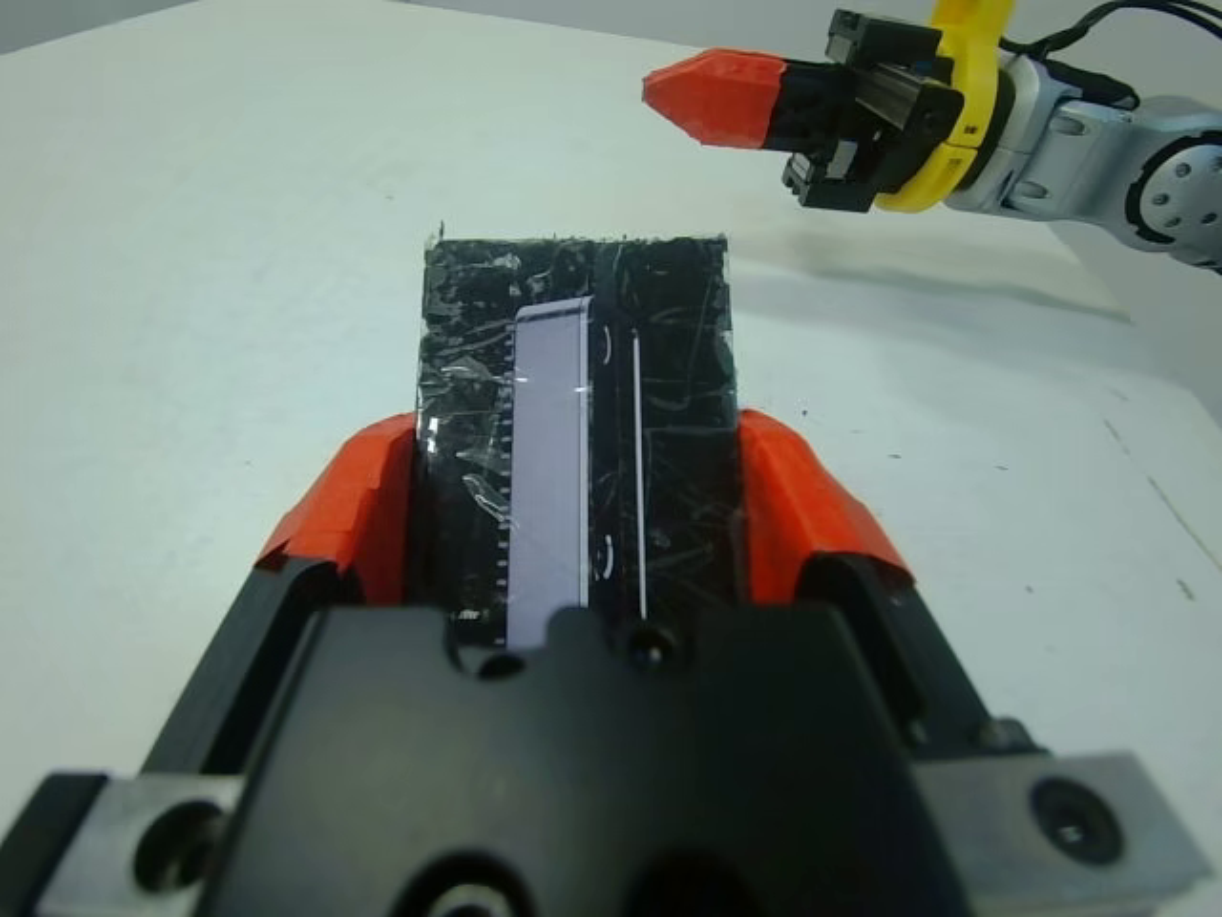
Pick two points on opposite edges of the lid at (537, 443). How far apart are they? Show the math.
True size ≈ 6.1 cm
Endpoints: (421, 443), (737, 443)
Apparent size = 737 − 421 = 316 px
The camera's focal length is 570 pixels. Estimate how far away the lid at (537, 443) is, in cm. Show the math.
Distance = focal length × true size ÷ apparent size = 570 × 6.1 ÷ 316 = 11.0 cm
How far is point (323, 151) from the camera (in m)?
0.315
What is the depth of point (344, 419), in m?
0.176
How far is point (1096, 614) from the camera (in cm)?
15.3
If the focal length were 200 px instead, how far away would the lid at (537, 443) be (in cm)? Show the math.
Distance = focal length × true size ÷ apparent size = 200 × 6.1 ÷ 316 = 3.9 cm
